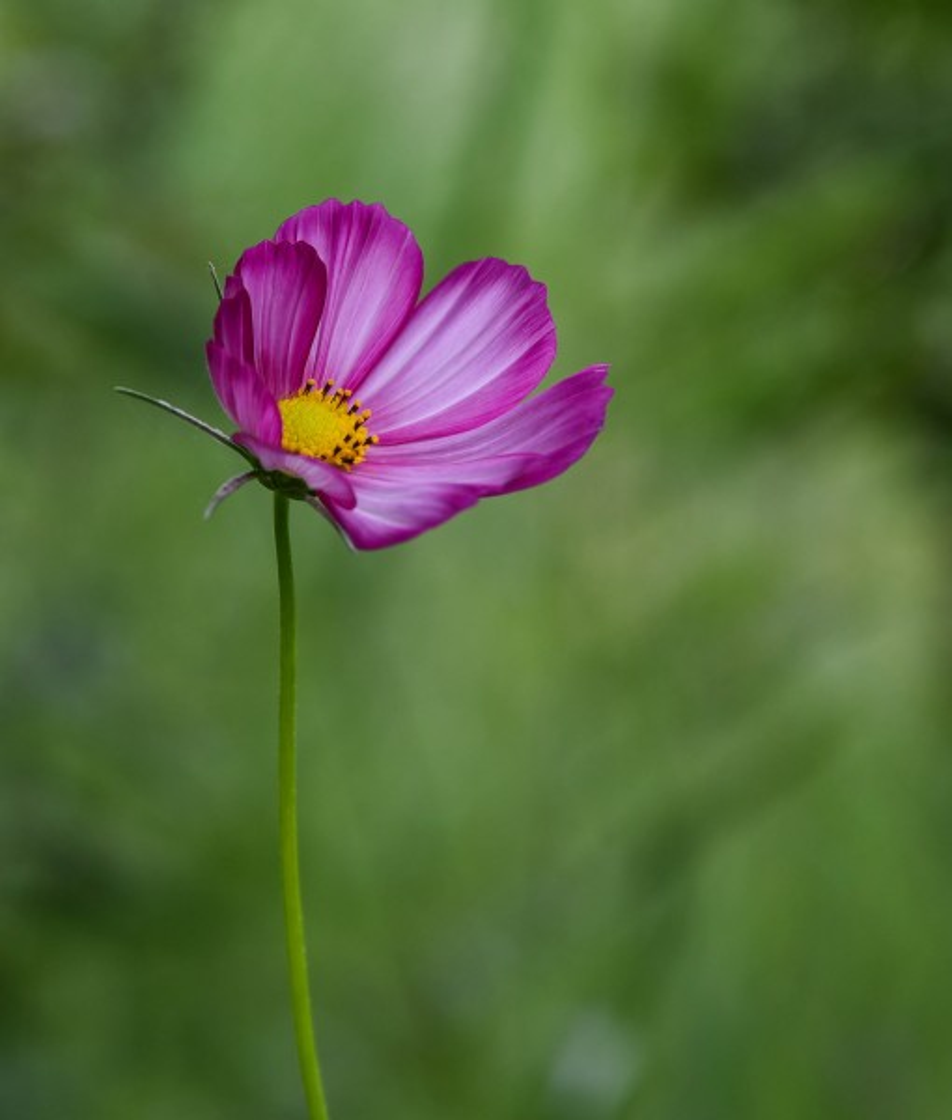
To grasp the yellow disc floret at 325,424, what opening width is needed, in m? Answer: 0.015m
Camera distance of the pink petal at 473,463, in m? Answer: 0.369m
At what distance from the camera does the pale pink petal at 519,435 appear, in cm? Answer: 37.2cm
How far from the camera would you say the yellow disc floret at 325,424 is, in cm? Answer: 38.8cm
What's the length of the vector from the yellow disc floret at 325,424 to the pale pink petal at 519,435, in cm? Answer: 3.4cm
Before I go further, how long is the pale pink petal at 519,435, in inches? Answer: 1.4in
